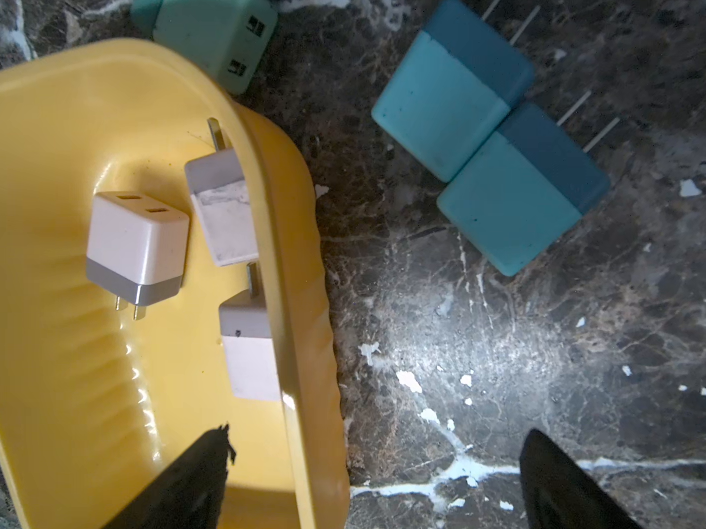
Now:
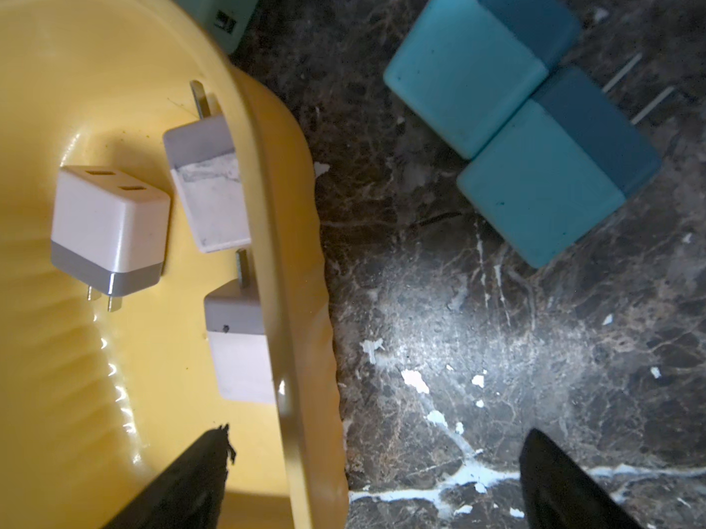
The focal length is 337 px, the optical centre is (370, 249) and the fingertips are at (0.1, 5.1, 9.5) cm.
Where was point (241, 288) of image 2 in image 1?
[251, 297]
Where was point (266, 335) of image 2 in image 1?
[272, 338]
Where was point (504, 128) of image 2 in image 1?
[474, 155]
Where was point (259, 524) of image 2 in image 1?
[267, 518]
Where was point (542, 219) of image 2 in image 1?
[510, 233]
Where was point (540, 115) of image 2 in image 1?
[504, 144]
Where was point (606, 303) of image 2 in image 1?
[578, 307]
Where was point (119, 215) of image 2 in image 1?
[146, 234]
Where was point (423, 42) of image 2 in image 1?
[404, 85]
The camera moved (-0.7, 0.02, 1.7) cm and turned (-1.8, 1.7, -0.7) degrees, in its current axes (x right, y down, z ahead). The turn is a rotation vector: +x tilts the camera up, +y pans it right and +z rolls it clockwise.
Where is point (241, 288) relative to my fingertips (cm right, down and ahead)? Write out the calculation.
In image 1: (251, 297)
Lens distortion: small
Without the rotation = (251, 297) rotated by (1.8, -1.7, 0.7) degrees = (240, 285)
Shift in y = 285 − 288 = -3 px, too small to triangulate
Depth by eye ≈ 14.4 cm
Right of the camera = (x − centre x) × depth / focal length = (241 − 370) × 14.4 / 337 = -5.5 cm
Down from the camera = (y − centre y) × depth / focal length = (288 − 249) × 14.4 / 337 = 1.7 cm
From the fingertips = (right, down, depth) − fingertips = (-5.5, 1.7, 14.4) − (0.1, 5.1, 9.5) = (-5.6, -3.4, 4.9) cm
If I closed now, would that point be between the fingertips? no
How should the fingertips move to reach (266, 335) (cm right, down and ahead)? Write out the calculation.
In image 1: (272, 338)
Lens distortion: small, but non-square pixels can throw off triangulation
Depth by eye ≈ 9.0 cm
Right of the camera ≈ -2.8 cm
Down from the camera ≈ 2.1 cm
From the fingertips = (right, down, depth) − fingertips = (-2.8, 2.1, 9.0) − (0.1, 5.1, 9.5) = (-2.9, -3.0, -0.5) cm
If I closed now, would that point be between the fingertips? no
